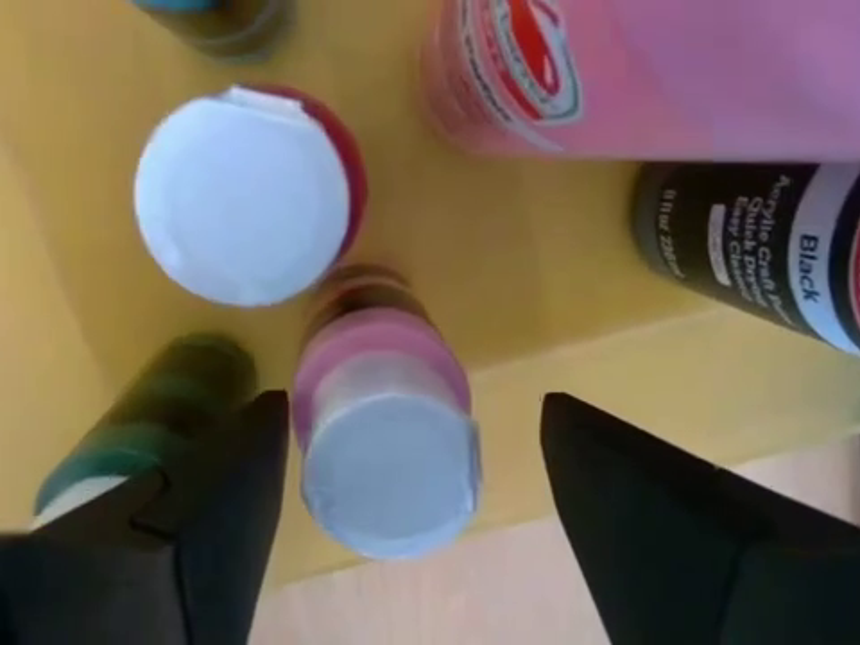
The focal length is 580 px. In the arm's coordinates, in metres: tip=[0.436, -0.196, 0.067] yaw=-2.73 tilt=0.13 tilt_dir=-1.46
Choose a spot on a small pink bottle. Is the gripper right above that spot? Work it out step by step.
Small pink bottle: pixel (387, 447)
Where the gripper would land: (422, 416)
Offset right in the image ≈ -0.009 m
Offset up in the image ≈ 0.007 m, ignoring height (the point only appears below the landing spot because of the viewpoint)
Image right, in the arm's axes = (cos(yaw), sin(yaw)) = (cos(-2.73), sin(-2.73)) = (-0.916, -0.400)
Image up, in the arm's axes = (-sin(yaw), cos(yaw)) = (0.400, -0.916)
Move = offset right × image right + offset up × image up = -0.009 × (-0.916, -0.400) + 0.007 × (0.400, -0.916) = (0.011, -0.003) m
New position = tip + move = (0.436, -0.196) + (0.011, -0.003) = (0.447, -0.199) m
Distance to move = √(0.011² + (-0.003)²) = 0.011 m
Lined up (within 0.02 m)? 0.011 < 0.02, so yes
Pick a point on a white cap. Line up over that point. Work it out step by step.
White cap: pixel (244, 194)
Where the gripper would land: (422, 416)
Offset right in the image ≈ -0.028 m
Offset up in the image ≈ 0.042 m
Image right, in the arm's axes = (cos(yaw), sin(yaw)) = (cos(-2.73), sin(-2.73)) = (-0.916, -0.400)
Image up, in the arm's axes = (-sin(yaw), cos(yaw)) = (0.400, -0.916)
Move = offset right × image right + offset up × image up = -0.028 × (-0.916, -0.400) + 0.042 × (0.400, -0.916) = (0.042, -0.027) m
New position = tip + move = (0.436, -0.196) + (0.042, -0.027) = (0.478, -0.223) m
Distance to move = √(0.042² + (-0.027)²) = 0.050 m
Lined up already (within 0.02 m)? 0.050 ≥ 0.02, so no
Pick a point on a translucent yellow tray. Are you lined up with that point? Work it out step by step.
Translucent yellow tray: pixel (13, 269)
Where the gripper would land: (422, 416)
Offset right in the image ≈ -0.114 m
Offset up in the image ≈ 0.016 m
Image right, in the arm's axes = (cos(yaw), sin(yaw)) = (cos(-2.73), sin(-2.73)) = (-0.916, -0.400)
Image up, in the arm's axes = (-sin(yaw), cos(yaw)) = (0.400, -0.916)
Move = offset right × image right + offset up × image up = -0.114 × (-0.916, -0.400) + 0.016 × (0.400, -0.916) = (0.111, 0.031) m
New position = tip + move = (0.436, -0.196) + (0.111, 0.031) = (0.547, -0.165) m
Distance to move = √(0.111² + 0.031²) = 0.115 m
Lined up (within 0.02 m)? 0.115 ≥ 0.02, so no
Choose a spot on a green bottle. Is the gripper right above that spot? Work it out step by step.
Green bottle: pixel (146, 430)
Where the gripper would land: (422, 416)
Offset right in the image ≈ -0.055 m
Offset up in the image ≈ -0.006 m
Image right, in the arm's axes = (cos(yaw), sin(yaw)) = (cos(-2.73), sin(-2.73)) = (-0.916, -0.400)
Image up, in the arm's axes = (-sin(yaw), cos(yaw)) = (0.400, -0.916)
Move = offset right × image right + offset up × image up = -0.055 × (-0.916, -0.400) + (-0.006) × (0.400, -0.916) = (0.048, 0.027) m
New position = tip + move = (0.436, -0.196) + (0.048, 0.027) = (0.484, -0.169) m
Distance to move = √(0.048² + 0.027²) = 0.055 m
Lined up (within 0.02 m)? 0.055 ≥ 0.02, so no
